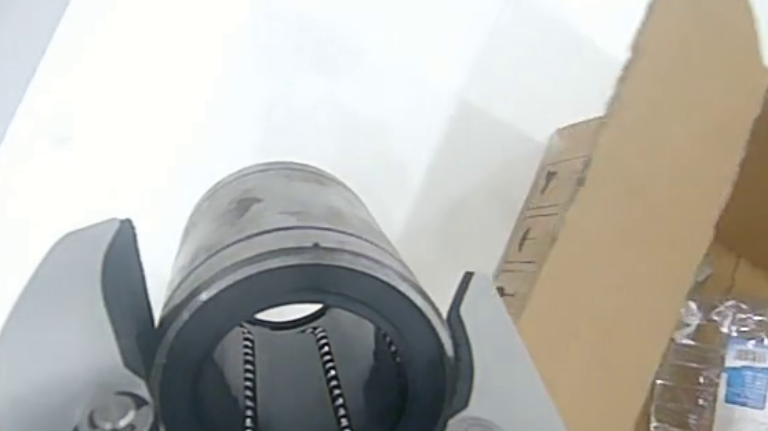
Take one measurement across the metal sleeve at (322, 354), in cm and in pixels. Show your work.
Actual size ≈ 4.8 cm
Opposite edges: (162, 307), (454, 393)
Size in the image = √((454 - 162)² + (393 - 307)²) = 304 px
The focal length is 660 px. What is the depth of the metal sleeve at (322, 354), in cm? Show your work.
Depth = focal length × actual size / size in the image = 660 × 4.8 / 304 = 10.4 cm
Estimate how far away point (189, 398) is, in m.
0.101
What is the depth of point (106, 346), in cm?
9.5
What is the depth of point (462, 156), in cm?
42.4
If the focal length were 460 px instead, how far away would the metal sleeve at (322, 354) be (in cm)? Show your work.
Depth = focal length × actual size / size in the image = 460 × 4.8 / 304 = 7.3 cm
